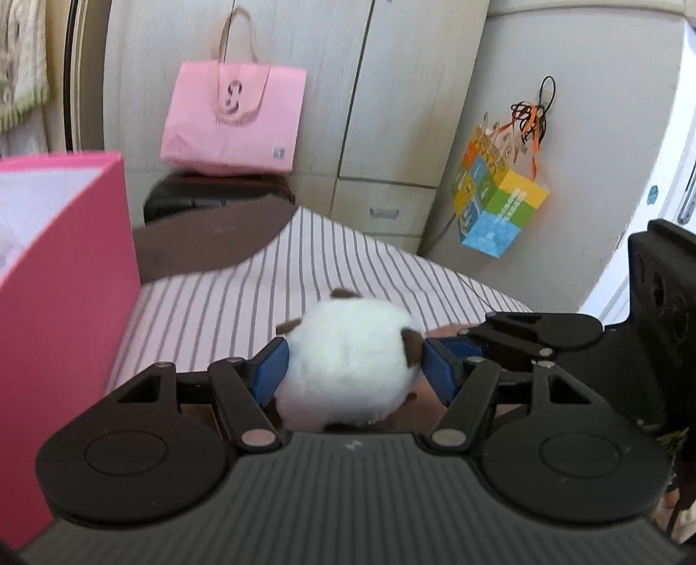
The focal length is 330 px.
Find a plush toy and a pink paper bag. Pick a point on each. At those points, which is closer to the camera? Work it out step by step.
Plush toy: pixel (356, 350), depth: about 13.6 cm
Pink paper bag: pixel (233, 120), depth: about 64.0 cm
Comparison: 13.6 < 64.0
Closer to the camera: plush toy
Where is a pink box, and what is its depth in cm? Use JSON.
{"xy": [81, 236], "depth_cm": 12.1}
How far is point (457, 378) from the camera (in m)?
0.10
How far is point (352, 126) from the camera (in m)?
0.84
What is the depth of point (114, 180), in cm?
15.4
